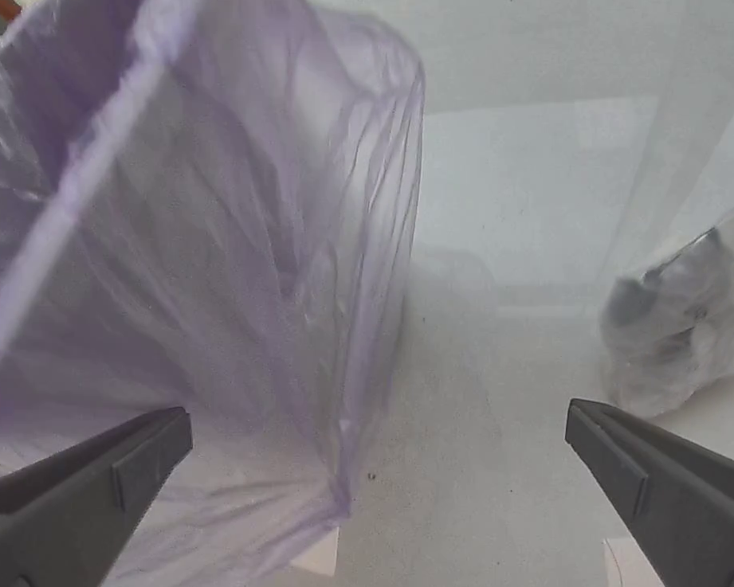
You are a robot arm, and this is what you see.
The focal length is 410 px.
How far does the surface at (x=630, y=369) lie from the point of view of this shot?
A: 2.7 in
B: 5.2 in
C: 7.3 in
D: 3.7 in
C
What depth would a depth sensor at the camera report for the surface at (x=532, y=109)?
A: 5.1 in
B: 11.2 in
B
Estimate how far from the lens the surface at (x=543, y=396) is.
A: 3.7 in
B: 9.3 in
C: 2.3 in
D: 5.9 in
B
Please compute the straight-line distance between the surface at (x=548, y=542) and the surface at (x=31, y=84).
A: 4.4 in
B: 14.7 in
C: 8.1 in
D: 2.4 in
B
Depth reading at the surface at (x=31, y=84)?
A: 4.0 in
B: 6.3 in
B
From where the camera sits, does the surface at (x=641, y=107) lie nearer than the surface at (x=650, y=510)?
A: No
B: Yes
A
